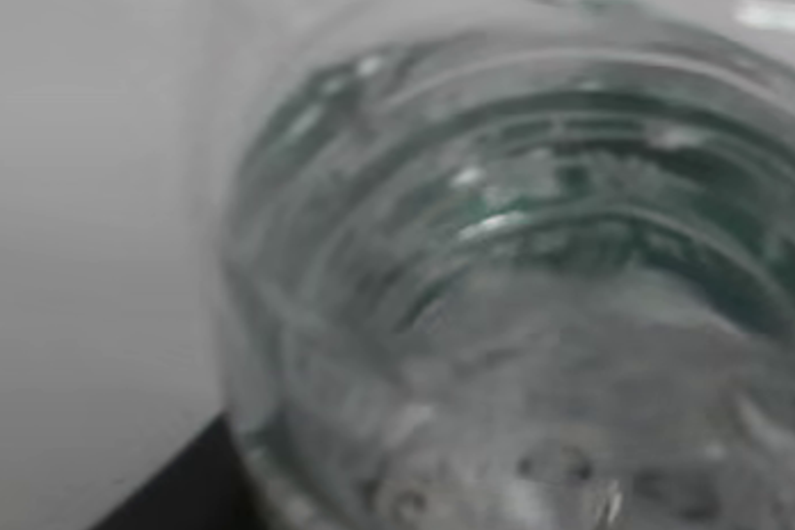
Determine if the end effector, advanced 200 millimeters along its pointing direction, would still be short of the bottle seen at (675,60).
No

Relative to the hand, does the bottle fall on the left or right?
Right

